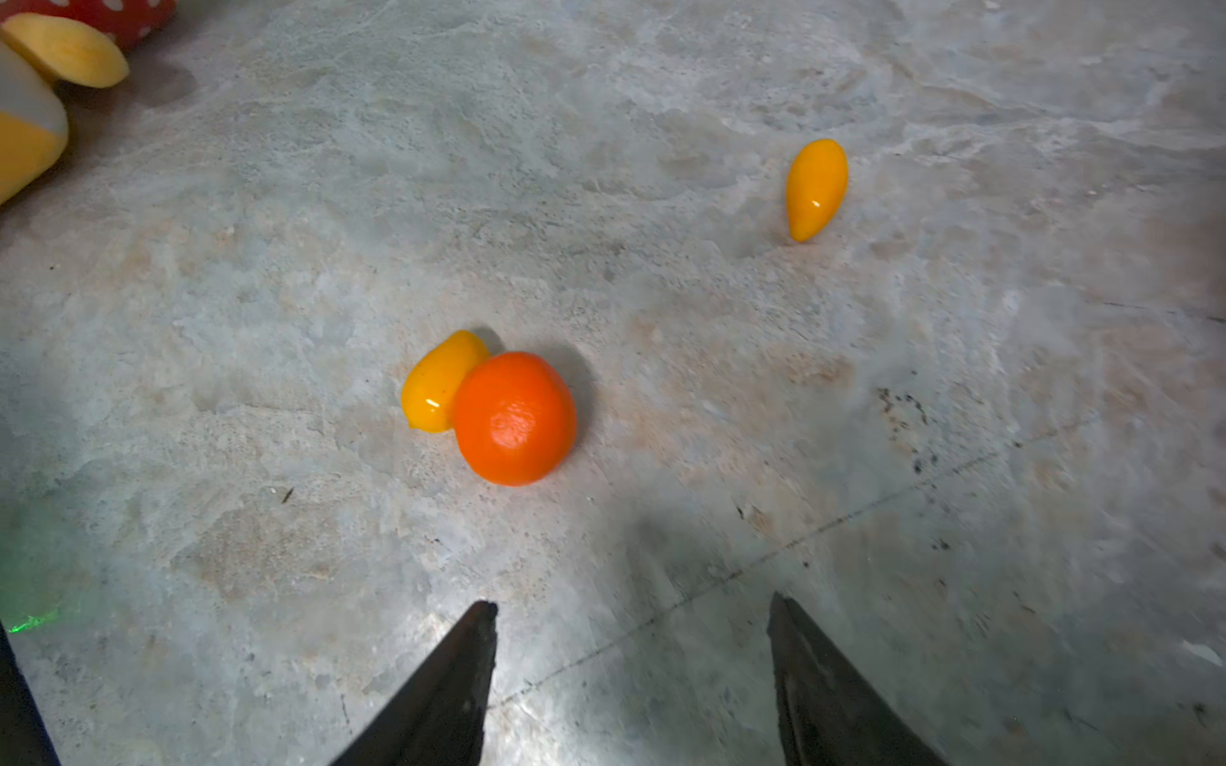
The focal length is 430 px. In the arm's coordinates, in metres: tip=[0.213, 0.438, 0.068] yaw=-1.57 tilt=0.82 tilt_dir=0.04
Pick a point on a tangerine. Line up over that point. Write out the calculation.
Tangerine: at (513, 416)
Spot straight below the gripper: (633, 597)
Gap right in the picture ≈ -0.038 m
Gap up in the picture ≈ 0.053 m
Picture right, in the arm's axes = (cos(yaw), sin(yaw)) = (cos(-1.57), sin(-1.57)) = (0.001, -1.000)
Picture up, in the arm's axes = (-sin(yaw), cos(yaw)) = (1.000, 0.001)
Move = gap right × picture right + gap up × picture up = -0.038 × (0.001, -1.000) + 0.053 × (1.000, 0.001) = (0.053, 0.038) m
Goal = tip + move = (0.213, 0.438) + (0.053, 0.038) = (0.266, 0.476) m
Distance to move = √(0.053² + 0.038²) = 0.065 m
Lined up before the move (within 0.02 m)? 0.065 ≥ 0.02, so no
